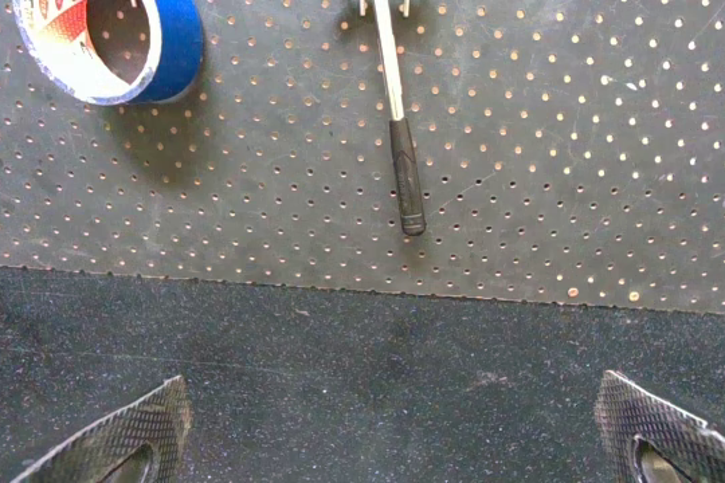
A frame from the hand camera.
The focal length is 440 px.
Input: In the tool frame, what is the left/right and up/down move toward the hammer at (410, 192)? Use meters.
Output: 0.008 meters right, 0.048 meters down
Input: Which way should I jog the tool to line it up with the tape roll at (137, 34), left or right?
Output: Left
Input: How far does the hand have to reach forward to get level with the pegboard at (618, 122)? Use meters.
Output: 0.244 meters
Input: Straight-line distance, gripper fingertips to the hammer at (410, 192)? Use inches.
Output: 9.6 inches
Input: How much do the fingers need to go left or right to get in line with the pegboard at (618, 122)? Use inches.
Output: 6.1 inches right
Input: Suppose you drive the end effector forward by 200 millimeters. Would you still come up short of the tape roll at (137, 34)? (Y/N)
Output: Y
